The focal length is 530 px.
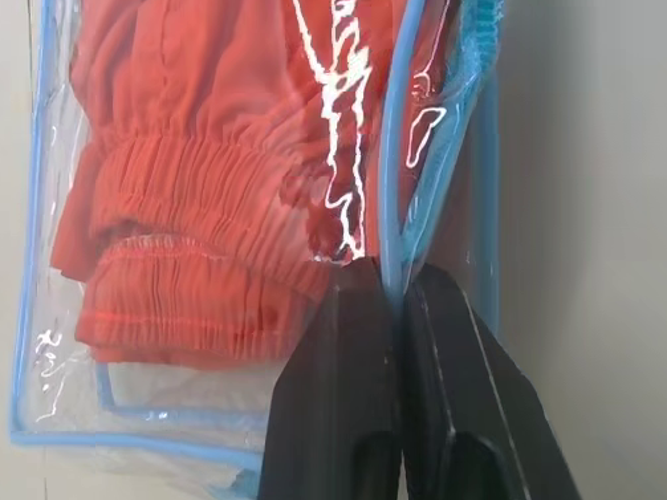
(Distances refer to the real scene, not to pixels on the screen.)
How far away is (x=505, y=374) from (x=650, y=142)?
0.07 metres

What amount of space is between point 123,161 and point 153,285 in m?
0.04

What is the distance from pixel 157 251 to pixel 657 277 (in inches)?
4.36

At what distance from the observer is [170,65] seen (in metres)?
0.13

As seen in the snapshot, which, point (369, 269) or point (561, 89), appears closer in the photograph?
point (369, 269)

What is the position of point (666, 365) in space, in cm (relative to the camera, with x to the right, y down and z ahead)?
(6.5, 2.3, 10.0)

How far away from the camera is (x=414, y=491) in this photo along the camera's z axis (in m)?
0.07

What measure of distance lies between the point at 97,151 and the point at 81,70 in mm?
27

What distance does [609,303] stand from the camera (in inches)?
4.24

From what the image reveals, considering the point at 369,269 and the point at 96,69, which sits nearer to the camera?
the point at 369,269

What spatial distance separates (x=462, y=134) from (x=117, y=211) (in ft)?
0.30

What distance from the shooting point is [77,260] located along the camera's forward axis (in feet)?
0.49

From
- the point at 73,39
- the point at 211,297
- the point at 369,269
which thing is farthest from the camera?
the point at 73,39

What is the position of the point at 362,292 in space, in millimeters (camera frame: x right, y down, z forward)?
(4, 6, 78)

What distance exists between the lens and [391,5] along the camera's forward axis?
9.6cm

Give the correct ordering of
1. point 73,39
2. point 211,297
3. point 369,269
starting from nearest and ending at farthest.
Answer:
1. point 369,269
2. point 211,297
3. point 73,39

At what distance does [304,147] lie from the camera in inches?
4.22

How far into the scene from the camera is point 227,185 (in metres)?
0.12

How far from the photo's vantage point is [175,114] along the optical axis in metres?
0.13

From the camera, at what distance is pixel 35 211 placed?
19.6 centimetres

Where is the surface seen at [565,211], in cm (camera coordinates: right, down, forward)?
(5.2, -0.9, 11.4)

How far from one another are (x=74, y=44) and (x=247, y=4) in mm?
85

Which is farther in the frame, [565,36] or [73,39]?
[73,39]
